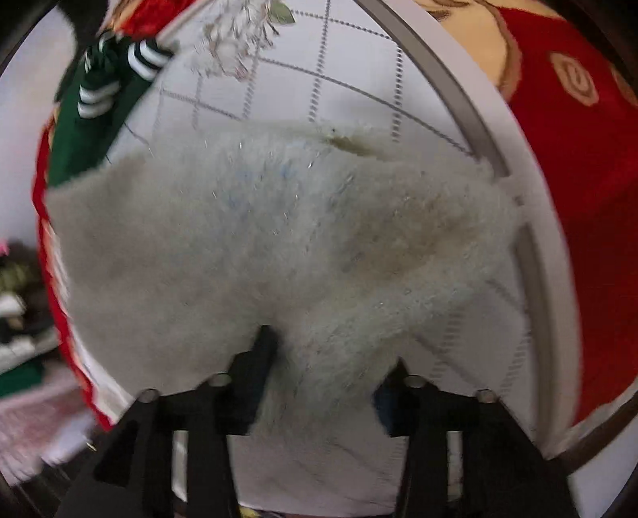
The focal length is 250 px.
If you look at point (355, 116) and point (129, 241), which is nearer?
point (355, 116)

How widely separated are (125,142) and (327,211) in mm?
293

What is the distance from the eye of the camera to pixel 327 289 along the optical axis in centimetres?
15.9

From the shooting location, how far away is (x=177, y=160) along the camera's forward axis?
0.203m

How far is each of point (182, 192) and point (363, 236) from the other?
16.7 cm

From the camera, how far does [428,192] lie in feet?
0.473

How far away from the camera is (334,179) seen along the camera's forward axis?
5.97 inches

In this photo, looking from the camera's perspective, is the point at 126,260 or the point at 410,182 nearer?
the point at 410,182

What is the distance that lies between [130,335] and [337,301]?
189 mm

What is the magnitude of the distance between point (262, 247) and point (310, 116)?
4.06 inches

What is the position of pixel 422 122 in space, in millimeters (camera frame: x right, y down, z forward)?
(69, -92, 137)

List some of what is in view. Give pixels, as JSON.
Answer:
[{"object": "white fluffy sweater", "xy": [258, 238]}]

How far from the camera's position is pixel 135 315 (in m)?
0.176

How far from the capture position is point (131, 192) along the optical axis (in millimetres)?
216

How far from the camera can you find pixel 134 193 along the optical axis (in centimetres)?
21.5

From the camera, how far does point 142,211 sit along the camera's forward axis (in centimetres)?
21.0

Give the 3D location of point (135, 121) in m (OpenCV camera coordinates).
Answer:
(-0.233, -0.181, 0.214)
